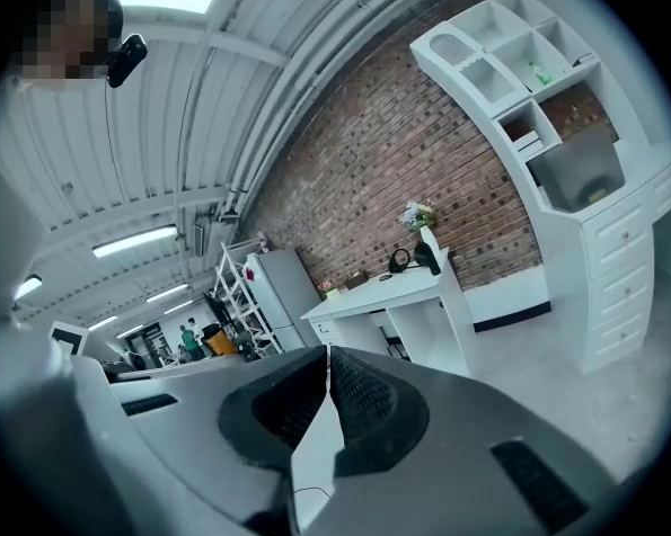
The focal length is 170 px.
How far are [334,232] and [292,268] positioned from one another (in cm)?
63.8

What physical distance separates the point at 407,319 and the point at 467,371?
1.525 ft

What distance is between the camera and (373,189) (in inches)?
50.37

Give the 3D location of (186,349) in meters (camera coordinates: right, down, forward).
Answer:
(-4.223, 2.352, 3.629)

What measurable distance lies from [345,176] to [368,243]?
2.072 feet

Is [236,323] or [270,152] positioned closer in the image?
[270,152]

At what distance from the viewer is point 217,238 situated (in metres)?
2.838

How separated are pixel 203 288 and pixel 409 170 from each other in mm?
5911

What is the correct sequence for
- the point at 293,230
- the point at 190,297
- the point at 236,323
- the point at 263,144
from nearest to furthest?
the point at 263,144
the point at 293,230
the point at 236,323
the point at 190,297

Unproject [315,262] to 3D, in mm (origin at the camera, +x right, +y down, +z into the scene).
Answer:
(-237, -59, 1974)

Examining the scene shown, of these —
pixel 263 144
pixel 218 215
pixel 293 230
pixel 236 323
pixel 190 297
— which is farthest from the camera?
pixel 190 297

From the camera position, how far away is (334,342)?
134.3 centimetres

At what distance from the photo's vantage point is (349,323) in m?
1.362

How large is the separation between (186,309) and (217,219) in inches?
149.10

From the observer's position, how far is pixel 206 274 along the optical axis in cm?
422.2

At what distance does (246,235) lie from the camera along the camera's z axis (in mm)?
2843

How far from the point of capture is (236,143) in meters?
1.592

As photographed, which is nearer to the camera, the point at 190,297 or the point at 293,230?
the point at 293,230

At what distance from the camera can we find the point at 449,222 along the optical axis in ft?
3.402

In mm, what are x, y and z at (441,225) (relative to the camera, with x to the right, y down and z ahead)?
(752, -298, 1077)

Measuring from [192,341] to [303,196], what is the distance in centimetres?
508.7

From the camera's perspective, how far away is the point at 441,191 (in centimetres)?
99.7

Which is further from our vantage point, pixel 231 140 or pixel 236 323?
pixel 236 323
